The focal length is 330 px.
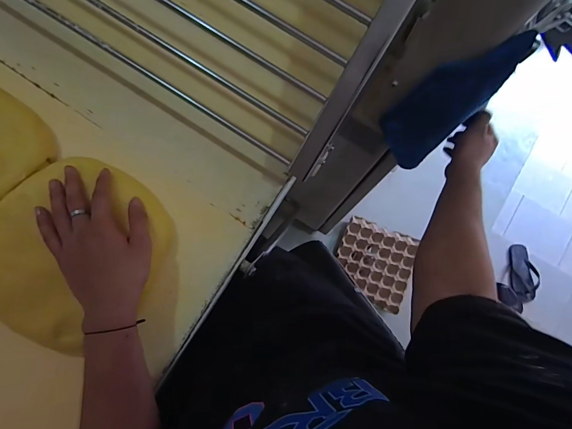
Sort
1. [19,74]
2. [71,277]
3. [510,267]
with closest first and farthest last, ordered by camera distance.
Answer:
[71,277], [19,74], [510,267]

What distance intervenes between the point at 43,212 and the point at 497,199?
4.844ft

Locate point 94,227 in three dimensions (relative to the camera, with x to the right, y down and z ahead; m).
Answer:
(-0.204, 0.014, 0.356)

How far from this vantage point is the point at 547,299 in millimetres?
1420

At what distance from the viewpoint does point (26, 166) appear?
1.321ft

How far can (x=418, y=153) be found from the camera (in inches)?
23.16

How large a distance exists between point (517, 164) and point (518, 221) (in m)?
0.405

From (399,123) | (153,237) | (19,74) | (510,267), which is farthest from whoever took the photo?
(510,267)

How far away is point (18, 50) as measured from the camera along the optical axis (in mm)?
453

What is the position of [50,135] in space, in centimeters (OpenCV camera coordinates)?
(-30.1, -10.0, 42.6)

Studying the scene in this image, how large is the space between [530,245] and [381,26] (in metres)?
1.723

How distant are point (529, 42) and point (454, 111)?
0.418ft

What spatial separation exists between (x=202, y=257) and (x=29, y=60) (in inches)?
14.11

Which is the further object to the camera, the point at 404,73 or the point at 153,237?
the point at 404,73

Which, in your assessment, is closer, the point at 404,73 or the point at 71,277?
the point at 71,277

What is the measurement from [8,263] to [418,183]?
123.7 centimetres

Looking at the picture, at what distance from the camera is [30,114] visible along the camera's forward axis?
424 millimetres

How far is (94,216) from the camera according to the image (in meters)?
0.361

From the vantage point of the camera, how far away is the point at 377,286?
1.283m

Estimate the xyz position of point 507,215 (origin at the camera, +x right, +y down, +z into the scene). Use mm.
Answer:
(1085, 4, 1642)

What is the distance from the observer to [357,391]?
23.7 centimetres

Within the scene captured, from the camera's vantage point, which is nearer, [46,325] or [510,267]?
[46,325]

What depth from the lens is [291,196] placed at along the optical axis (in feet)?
3.495
